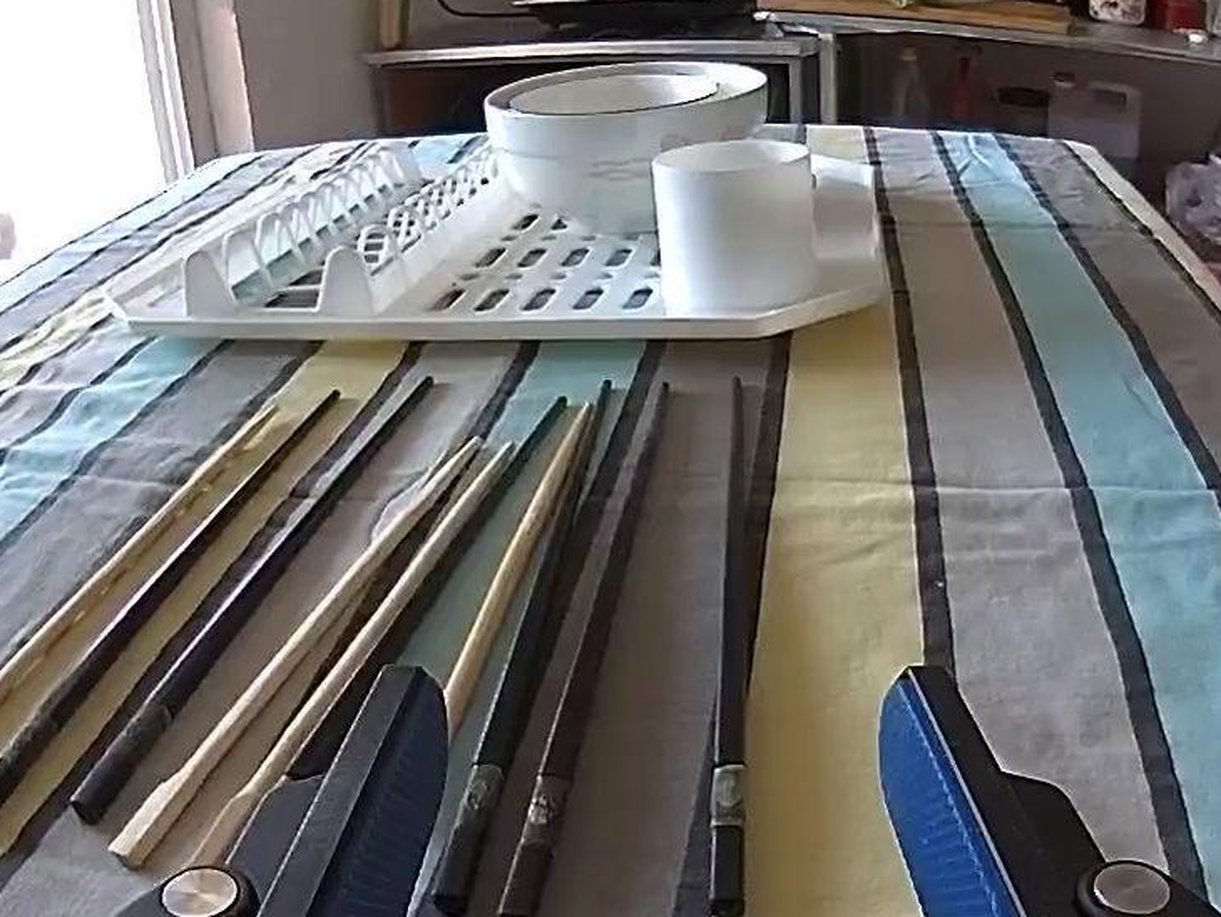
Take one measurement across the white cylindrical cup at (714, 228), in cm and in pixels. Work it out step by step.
Real span ≈ 6.4 cm
Opposite edges: (660, 232), (813, 222)
Span in pixels = sqrt((813 - 660)^2 + (232 - 222)^2) = 153 px
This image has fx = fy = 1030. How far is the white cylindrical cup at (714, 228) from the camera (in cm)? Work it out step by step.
Distance from the camera = focal length * real span / span in pixels = 1030 * 6.4 / 153 = 43.1 cm
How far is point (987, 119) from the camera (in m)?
1.61
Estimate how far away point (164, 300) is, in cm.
48.9
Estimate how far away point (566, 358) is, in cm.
42.1
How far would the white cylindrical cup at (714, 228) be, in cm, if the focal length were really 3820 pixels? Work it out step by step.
Distance from the camera = focal length * real span / span in pixels = 3820 * 6.4 / 153 = 159.8 cm
